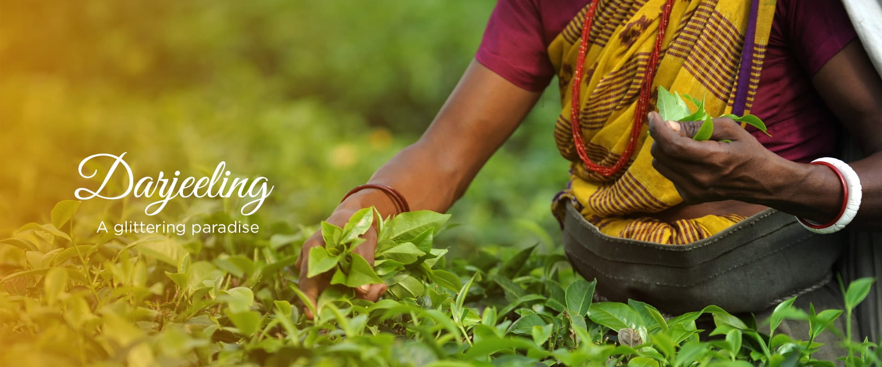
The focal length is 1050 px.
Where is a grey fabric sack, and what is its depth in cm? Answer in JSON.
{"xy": [705, 263], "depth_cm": 115.7}
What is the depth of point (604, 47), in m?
1.223
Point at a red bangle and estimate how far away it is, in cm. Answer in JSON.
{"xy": [387, 191], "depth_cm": 122.3}
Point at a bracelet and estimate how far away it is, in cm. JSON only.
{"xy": [847, 193], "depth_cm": 104.9}
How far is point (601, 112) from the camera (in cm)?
121.7
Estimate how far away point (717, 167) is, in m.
0.993
